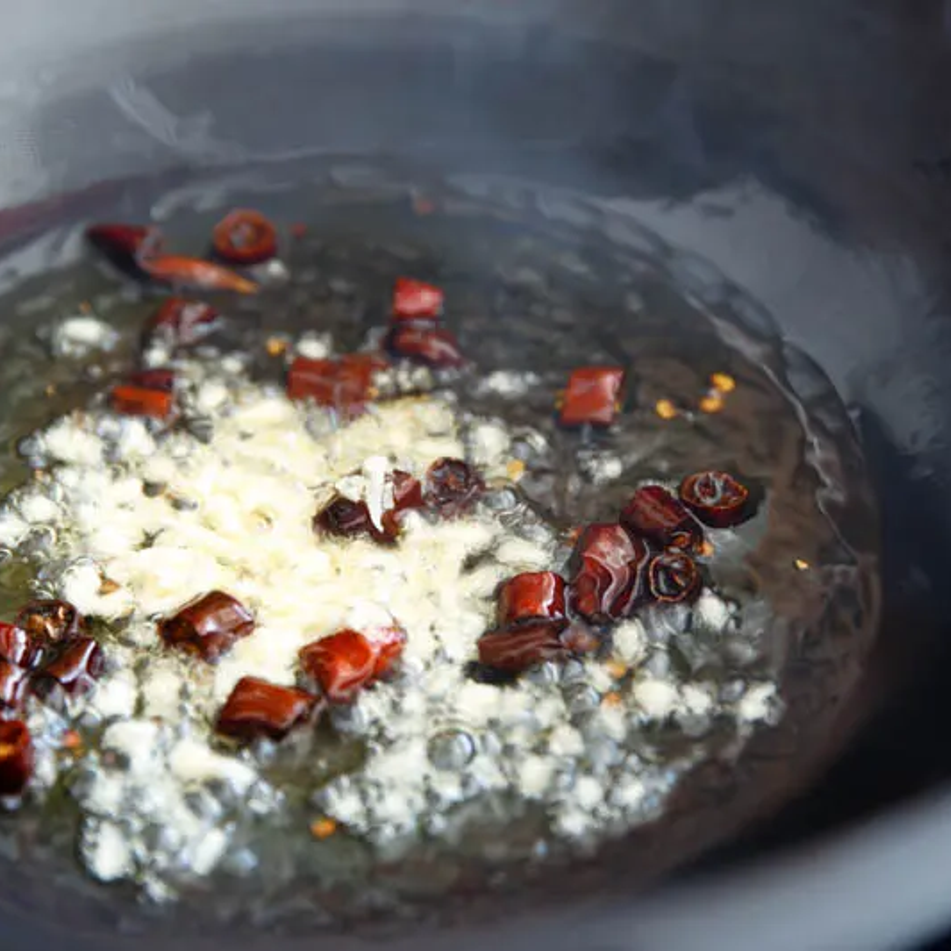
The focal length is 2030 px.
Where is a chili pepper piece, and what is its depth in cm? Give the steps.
Position in the image: (195, 273)
Opposite edges: (140, 261), (257, 288)
Apparent size = sqrt((257 - 140)**2 + (288 - 261)**2) = 120 px
Physical size ~ 2.1 cm
Depth = focal length * physical size / apparent size = 2030 * 2.1 / 120 = 35.5 cm
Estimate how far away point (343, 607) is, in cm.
29.8
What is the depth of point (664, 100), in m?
0.369
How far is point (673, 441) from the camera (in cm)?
32.6
